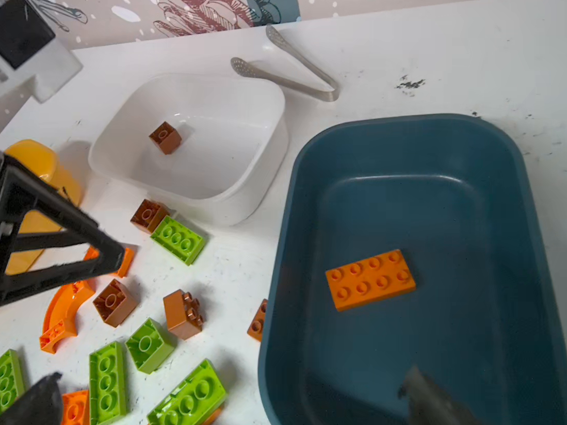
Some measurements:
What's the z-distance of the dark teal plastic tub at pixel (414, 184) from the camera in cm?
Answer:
32.5 cm, roughly.
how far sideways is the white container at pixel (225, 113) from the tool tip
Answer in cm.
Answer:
Should be 0.9 cm to the left.
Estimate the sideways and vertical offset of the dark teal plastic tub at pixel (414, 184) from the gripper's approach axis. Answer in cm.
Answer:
Move the gripper 17.0 cm to the right and 5.3 cm down.
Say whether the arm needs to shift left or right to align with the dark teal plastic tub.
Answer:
Right, judging by the image.
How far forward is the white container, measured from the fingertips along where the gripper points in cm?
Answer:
39.9 cm forward.
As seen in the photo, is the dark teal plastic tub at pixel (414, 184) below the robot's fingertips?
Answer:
No.
